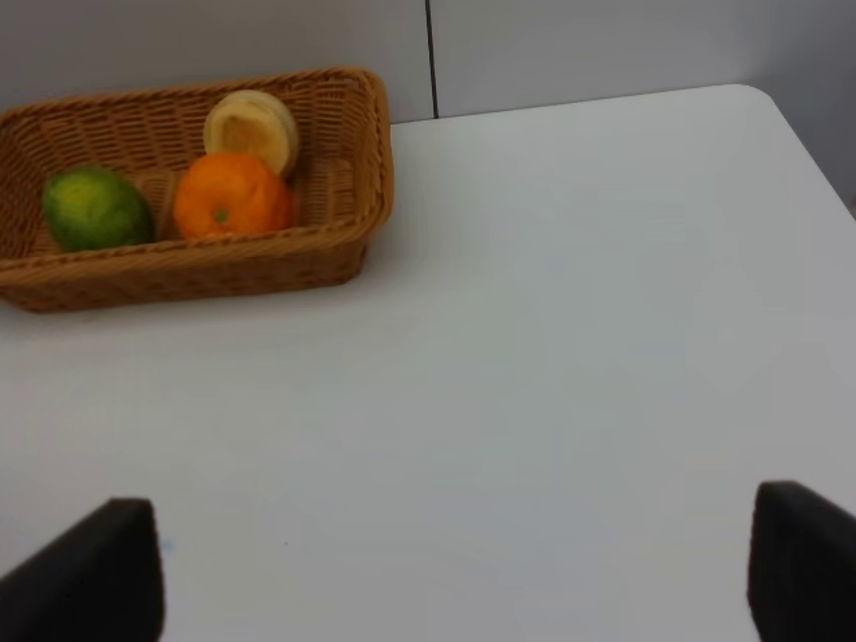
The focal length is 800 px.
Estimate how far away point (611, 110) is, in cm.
64.4
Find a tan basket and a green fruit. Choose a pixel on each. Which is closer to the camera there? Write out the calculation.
Tan basket: pixel (143, 134), depth ≈ 61.1 cm
Green fruit: pixel (94, 210), depth ≈ 50.1 cm
Comparison: 50.1 < 61.1
Closer to the camera: green fruit
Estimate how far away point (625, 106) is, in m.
0.647
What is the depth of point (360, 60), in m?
0.611
